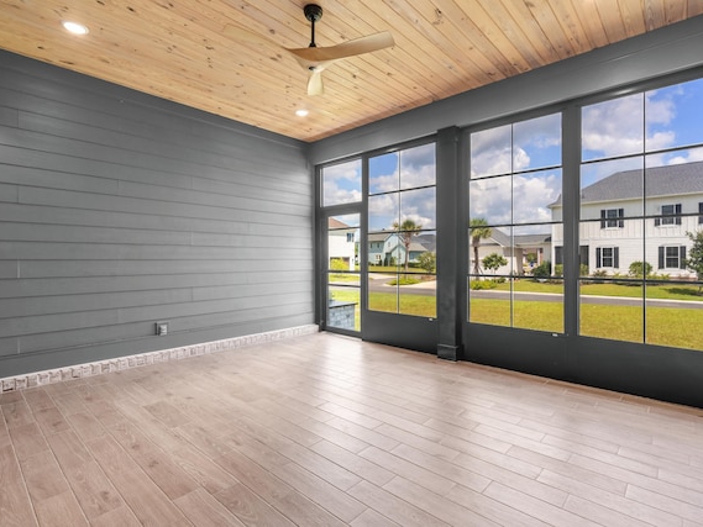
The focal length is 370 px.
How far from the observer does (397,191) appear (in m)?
5.03

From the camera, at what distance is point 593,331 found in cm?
339

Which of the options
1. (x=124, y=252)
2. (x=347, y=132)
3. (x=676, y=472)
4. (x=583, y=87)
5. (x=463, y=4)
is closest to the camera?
(x=676, y=472)

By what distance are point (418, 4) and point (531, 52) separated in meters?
1.32

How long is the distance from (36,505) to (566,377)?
158 inches

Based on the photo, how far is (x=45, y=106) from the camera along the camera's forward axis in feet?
12.0

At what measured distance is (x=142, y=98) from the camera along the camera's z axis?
426 centimetres

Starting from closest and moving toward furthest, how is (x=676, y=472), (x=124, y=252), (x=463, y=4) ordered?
(x=676, y=472), (x=463, y=4), (x=124, y=252)

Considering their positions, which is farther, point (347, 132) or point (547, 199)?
point (347, 132)

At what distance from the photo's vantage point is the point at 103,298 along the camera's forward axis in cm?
400

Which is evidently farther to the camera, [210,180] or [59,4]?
[210,180]

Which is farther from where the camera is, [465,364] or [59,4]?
[465,364]

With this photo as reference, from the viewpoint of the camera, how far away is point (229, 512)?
178 centimetres

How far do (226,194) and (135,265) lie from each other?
4.83 ft

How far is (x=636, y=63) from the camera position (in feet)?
9.99

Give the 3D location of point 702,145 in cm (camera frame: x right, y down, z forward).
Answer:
(281, -95, 285)

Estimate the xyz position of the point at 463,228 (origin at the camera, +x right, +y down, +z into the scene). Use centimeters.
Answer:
(135, -41, 434)

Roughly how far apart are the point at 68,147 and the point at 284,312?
10.8 feet

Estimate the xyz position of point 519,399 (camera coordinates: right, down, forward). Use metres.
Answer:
(1.44, 1.16, 3.10)

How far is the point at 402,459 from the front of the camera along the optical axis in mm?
2203

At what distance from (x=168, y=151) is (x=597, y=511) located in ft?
16.6

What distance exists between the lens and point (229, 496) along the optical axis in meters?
1.89

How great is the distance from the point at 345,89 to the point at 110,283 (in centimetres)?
333
